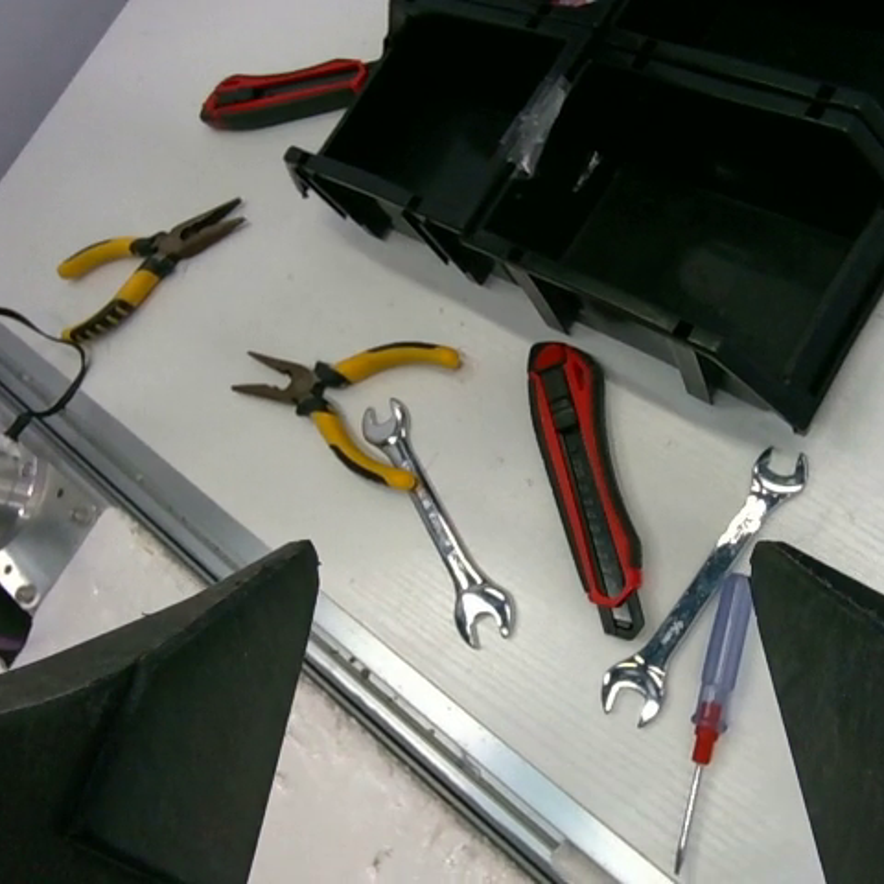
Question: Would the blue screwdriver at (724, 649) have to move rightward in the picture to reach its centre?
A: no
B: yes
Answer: A

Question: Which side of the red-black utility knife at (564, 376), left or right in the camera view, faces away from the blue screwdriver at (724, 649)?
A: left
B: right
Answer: A

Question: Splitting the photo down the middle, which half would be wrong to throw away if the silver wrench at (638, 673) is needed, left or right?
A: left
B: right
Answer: B

